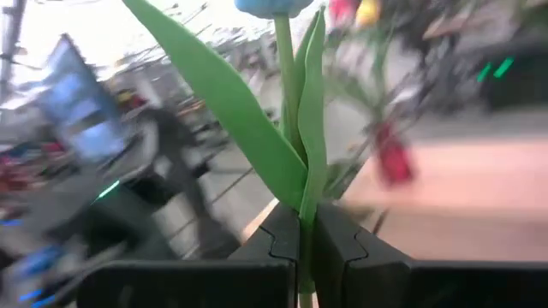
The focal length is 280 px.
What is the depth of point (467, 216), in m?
0.36
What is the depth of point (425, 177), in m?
0.47
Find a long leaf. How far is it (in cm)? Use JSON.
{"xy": [211, 77], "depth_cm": 8.9}
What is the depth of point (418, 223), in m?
0.58
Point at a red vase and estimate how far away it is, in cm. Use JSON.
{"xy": [395, 163], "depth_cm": 47.0}
